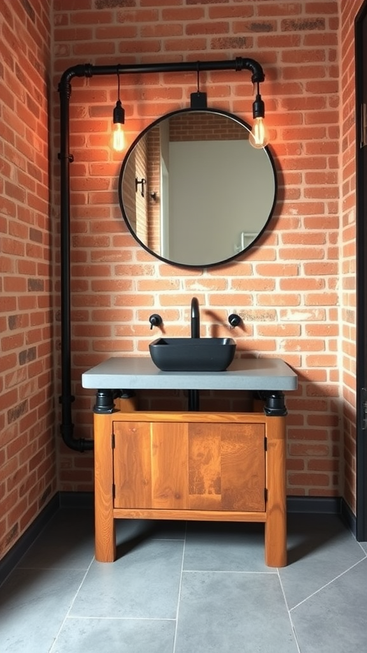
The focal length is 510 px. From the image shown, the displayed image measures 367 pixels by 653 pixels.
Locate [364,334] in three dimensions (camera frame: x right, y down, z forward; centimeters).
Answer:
(80, 4, 225)

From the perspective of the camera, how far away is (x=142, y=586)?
6.39 ft

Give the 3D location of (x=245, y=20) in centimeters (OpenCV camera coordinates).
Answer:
(31, -154, 256)

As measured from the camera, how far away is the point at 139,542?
90.5 inches

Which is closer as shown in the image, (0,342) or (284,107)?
(0,342)

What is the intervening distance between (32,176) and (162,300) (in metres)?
0.86

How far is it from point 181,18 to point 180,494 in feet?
7.59

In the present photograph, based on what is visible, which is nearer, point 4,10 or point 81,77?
point 4,10

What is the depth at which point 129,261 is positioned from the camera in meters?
2.62

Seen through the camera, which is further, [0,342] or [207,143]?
[207,143]

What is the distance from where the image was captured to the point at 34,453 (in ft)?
7.76

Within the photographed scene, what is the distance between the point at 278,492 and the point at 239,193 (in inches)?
57.1

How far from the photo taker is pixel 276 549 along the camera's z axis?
2082 millimetres

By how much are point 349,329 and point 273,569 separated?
1119 mm

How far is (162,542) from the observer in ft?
7.53

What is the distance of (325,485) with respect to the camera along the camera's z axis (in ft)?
8.55

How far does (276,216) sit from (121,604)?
6.11ft

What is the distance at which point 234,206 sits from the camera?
2.58 meters

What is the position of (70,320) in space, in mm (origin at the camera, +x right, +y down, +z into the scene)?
(-591, -32, 2645)

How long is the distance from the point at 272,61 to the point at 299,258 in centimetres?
100

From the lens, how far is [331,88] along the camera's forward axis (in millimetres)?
2539
